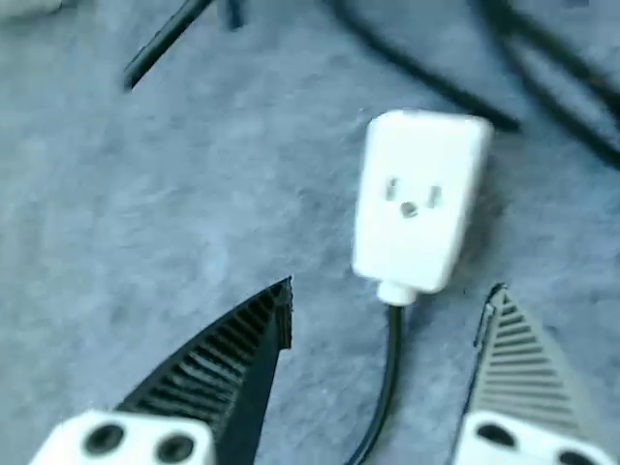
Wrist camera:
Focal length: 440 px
* **the white outlet socket at (415, 199) depth estimate (centimetres):** 12
* **the point at (108, 267) depth estimate (centimetres):** 19
* **the point at (114, 448) depth estimate (centimetres):** 7
* **the point at (215, 86) depth estimate (centimetres):** 16
